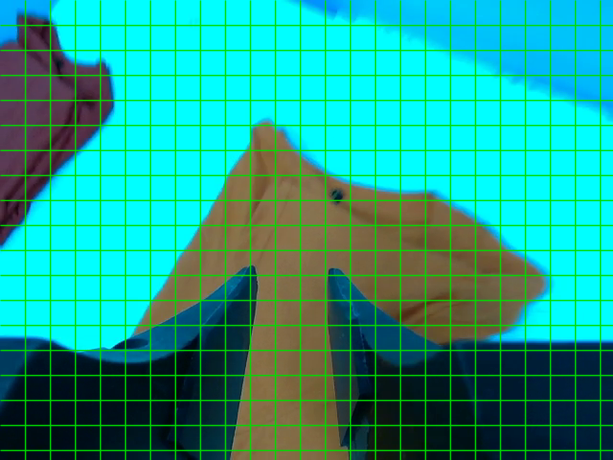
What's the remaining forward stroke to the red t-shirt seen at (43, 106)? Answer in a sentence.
The along-axis distance from the fingertips to the red t-shirt seen at (43, 106) works out to 29.9 centimeters.

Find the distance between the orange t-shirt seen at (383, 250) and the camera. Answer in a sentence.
The orange t-shirt seen at (383, 250) is at a depth of 26.0 centimeters.

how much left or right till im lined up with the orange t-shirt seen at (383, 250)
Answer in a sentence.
For the fingers to line up with the orange t-shirt seen at (383, 250), the hand should shift 5.9 centimeters right.

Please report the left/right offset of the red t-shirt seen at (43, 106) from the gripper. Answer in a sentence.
Relative to the jaws, the side-to-side position of the red t-shirt seen at (43, 106) is 29.8 centimeters left.

